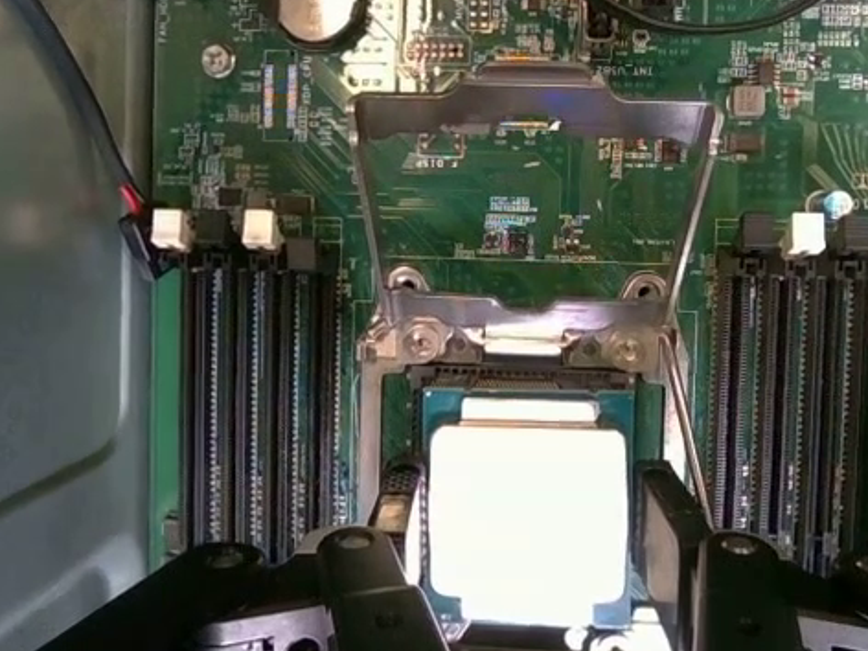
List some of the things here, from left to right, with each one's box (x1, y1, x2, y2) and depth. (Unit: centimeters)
- black RAM slot: [182, 263, 237, 546]; 17.2 cm
- black RAM slot: [235, 265, 278, 554]; 17.0 cm
- black RAM slot: [270, 272, 298, 563]; 17.3 cm
- black RAM slot: [292, 274, 324, 541]; 17.0 cm
- black RAM slot: [307, 274, 340, 530]; 17.2 cm
- metal CPU socket bracket: [348, 63, 723, 515]; 16.6 cm
- black RAM slot: [708, 265, 760, 528]; 16.4 cm
- black RAM slot: [748, 276, 791, 539]; 16.4 cm
- black RAM slot: [769, 276, 809, 559]; 16.3 cm
- black RAM slot: [794, 276, 829, 570]; 16.3 cm
- black RAM slot: [811, 280, 850, 574]; 16.3 cm

